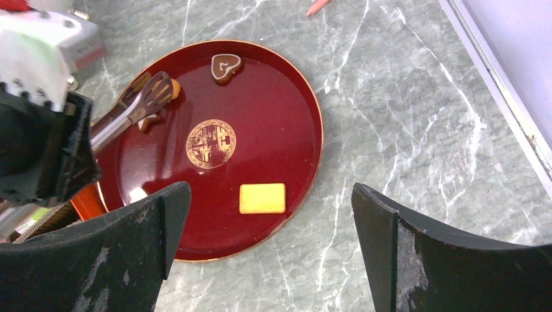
What is the position of the yellow rectangle expressed in the camera frame? Axes: x forward, y left, z up. Answer in mm. [341, 24, -51]
Give the coordinates of the heart cookie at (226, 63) relative to where the fingertips meet when the gripper is closed, in mm, camera axes x forward, y left, z up. [259, 73, 151]
